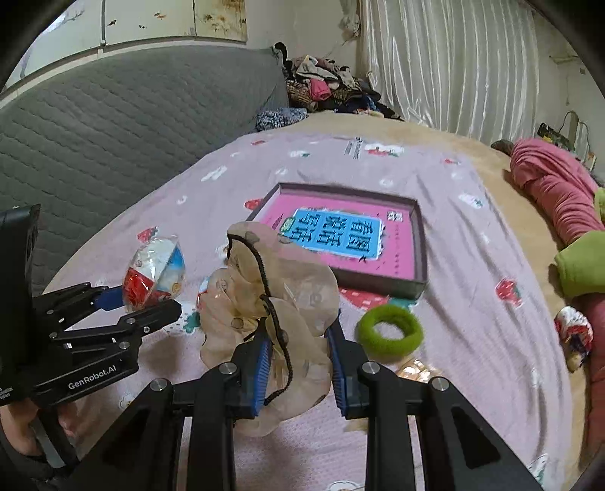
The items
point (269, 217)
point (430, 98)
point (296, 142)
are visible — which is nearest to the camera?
point (269, 217)

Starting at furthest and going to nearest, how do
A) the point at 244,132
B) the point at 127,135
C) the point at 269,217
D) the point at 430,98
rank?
the point at 430,98 > the point at 244,132 > the point at 127,135 > the point at 269,217

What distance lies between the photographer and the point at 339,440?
170mm

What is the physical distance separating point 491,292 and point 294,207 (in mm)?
406

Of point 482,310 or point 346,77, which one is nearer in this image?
point 482,310

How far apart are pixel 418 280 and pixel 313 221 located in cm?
22.5

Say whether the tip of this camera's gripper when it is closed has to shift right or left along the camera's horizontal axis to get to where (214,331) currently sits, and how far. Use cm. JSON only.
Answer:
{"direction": "left", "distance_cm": 4.9}

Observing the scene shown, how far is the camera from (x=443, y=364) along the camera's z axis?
0.213 meters

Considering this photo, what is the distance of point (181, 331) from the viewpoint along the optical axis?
0.271 meters

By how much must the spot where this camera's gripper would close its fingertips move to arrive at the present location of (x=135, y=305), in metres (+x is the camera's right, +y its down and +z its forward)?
(-0.125, -0.005, 0.012)

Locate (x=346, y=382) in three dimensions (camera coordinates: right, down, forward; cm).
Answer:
(1.6, 4.0, 7.1)

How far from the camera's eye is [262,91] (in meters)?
1.130

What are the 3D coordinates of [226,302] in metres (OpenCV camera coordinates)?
(-0.040, 0.021, 0.121)

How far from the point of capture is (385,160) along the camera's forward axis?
0.633 meters

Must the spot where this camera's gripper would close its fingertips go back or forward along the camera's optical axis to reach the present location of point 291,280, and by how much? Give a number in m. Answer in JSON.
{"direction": "back", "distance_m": 0.024}

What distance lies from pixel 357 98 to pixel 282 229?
68.74 inches

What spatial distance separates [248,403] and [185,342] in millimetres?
243

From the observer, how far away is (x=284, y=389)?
0.092 meters

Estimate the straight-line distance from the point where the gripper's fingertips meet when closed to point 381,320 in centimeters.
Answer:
16.9

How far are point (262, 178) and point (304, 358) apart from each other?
55.6 centimetres

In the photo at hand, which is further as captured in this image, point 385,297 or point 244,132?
point 244,132

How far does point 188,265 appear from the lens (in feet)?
1.193

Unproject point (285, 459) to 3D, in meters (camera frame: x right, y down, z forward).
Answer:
(-0.014, 0.181, 0.159)

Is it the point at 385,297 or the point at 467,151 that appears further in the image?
the point at 467,151

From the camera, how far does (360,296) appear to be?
30.9 cm

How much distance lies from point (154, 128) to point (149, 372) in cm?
79.5

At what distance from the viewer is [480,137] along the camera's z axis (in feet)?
5.630
